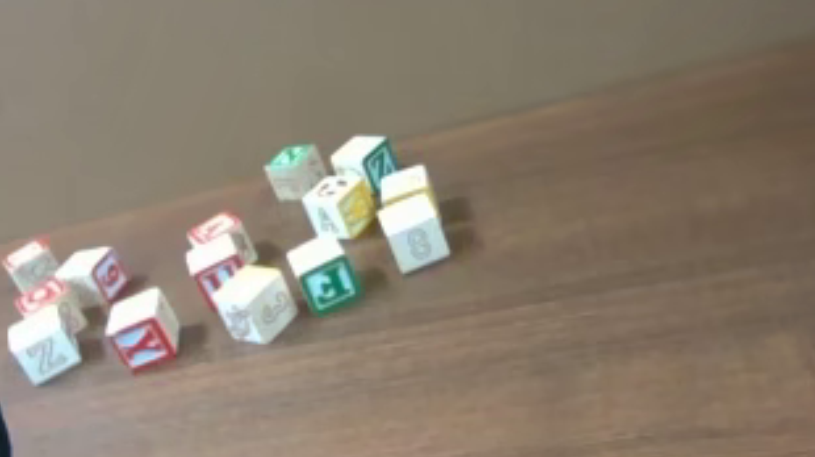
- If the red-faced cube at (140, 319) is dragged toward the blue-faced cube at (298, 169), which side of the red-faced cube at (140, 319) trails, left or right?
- Left.
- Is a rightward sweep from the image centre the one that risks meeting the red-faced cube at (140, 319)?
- No.
